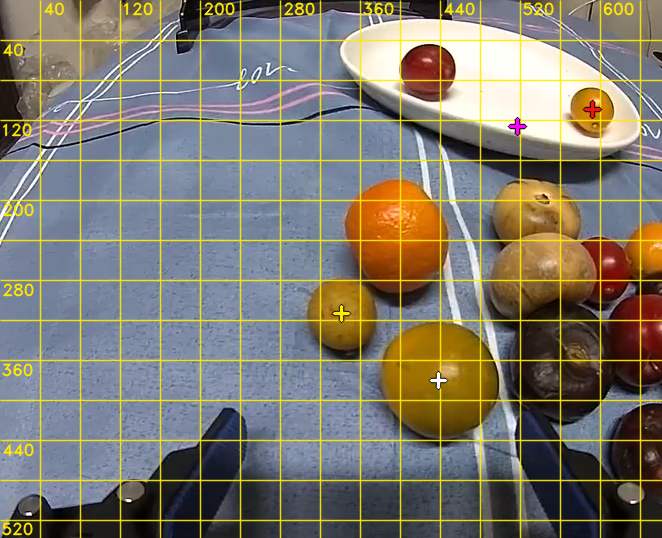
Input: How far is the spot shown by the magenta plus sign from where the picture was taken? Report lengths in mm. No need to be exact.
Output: 253
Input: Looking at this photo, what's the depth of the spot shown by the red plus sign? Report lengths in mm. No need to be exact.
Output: 234
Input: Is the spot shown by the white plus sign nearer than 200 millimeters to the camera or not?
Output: yes
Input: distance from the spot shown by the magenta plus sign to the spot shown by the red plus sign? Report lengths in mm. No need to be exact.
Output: 66
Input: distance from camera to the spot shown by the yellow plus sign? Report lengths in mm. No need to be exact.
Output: 137
